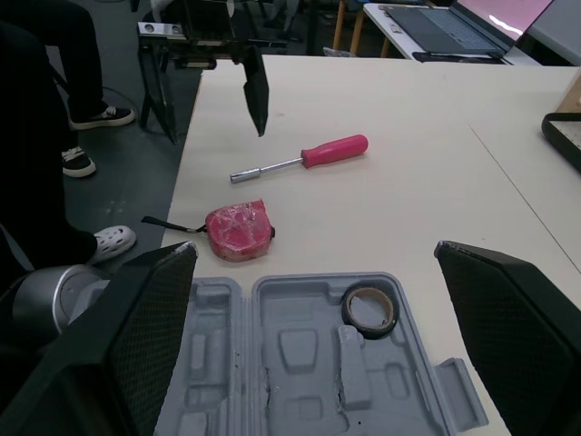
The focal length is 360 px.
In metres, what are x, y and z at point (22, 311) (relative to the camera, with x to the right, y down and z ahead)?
(-0.235, 0.079, 0.307)

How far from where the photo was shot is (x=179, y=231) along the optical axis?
33.4cm

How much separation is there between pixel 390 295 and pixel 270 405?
0.403 ft

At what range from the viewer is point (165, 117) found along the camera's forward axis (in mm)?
277

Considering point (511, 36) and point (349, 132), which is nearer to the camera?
point (349, 132)

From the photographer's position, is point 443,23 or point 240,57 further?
point 443,23

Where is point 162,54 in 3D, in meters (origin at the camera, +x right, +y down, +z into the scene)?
(-0.097, -0.124, 0.265)

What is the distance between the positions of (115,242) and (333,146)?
97.7 centimetres

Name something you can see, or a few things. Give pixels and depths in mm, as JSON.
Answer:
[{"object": "laptop", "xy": [464, 23], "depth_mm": 1091}]

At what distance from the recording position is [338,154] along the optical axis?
0.418 m

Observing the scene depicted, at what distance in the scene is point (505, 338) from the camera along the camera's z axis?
0.072m

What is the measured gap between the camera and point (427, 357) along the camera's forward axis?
0.797ft

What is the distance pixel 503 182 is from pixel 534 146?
11.7 cm

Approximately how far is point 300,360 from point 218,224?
0.448 ft

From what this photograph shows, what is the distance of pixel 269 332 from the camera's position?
0.865 ft

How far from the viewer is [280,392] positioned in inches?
9.28

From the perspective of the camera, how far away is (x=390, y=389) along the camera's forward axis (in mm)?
240

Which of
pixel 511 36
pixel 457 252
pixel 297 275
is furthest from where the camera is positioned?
pixel 511 36
